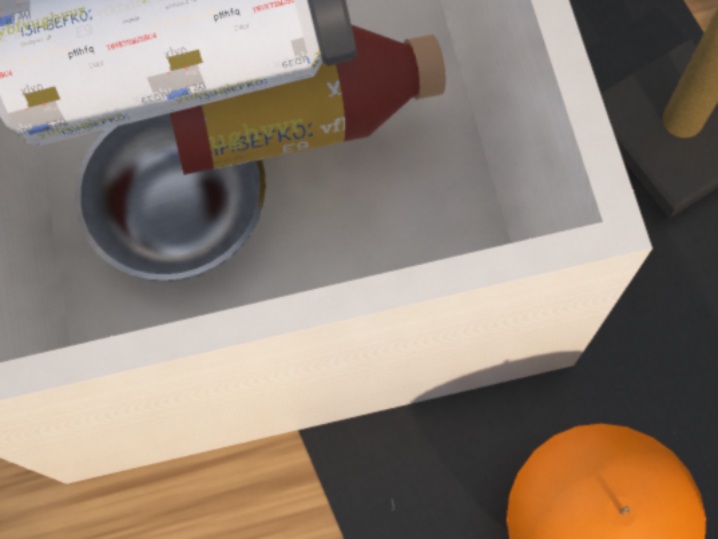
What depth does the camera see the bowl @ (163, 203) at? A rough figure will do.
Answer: 54 centimetres
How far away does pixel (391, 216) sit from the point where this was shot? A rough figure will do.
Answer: 54 centimetres
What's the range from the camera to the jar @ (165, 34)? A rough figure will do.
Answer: 41 centimetres
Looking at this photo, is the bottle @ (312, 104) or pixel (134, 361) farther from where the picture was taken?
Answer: the bottle @ (312, 104)
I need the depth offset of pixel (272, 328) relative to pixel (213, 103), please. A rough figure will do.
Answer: -12 centimetres
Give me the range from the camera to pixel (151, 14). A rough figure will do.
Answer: 41 centimetres
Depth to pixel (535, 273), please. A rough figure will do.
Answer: 35 centimetres
